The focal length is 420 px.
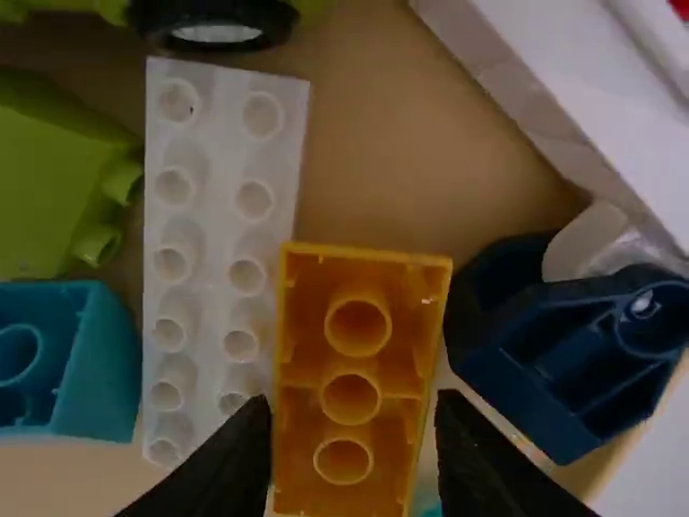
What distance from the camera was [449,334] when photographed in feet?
0.277

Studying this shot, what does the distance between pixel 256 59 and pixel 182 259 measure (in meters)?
0.047

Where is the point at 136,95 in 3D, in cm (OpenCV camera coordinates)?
(-4.7, -3.6, 9.0)

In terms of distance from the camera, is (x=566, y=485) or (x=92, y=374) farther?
(x=566, y=485)

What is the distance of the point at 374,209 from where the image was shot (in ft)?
0.324

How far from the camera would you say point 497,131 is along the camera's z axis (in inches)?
3.63

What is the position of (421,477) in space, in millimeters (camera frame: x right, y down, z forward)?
(19, 62, 120)

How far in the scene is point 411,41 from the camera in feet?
0.287

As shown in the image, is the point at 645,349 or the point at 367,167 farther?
the point at 367,167

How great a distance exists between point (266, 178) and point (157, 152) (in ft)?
0.077

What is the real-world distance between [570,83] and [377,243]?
0.175 ft

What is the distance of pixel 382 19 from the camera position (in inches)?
3.41

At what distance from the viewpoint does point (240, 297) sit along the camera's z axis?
9.7 cm

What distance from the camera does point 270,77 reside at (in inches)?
3.27

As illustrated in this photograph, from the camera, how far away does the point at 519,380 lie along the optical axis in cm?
7.5

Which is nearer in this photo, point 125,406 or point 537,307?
point 537,307

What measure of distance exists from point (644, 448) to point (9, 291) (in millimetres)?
170

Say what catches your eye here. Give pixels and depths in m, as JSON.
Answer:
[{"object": "yellow-green block", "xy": [48, 173], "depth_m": 0.077}, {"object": "long white brick", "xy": [221, 238], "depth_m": 0.093}, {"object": "orange-yellow block", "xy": [303, 453], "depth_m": 0.092}, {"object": "teal block", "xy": [98, 367], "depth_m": 0.092}]
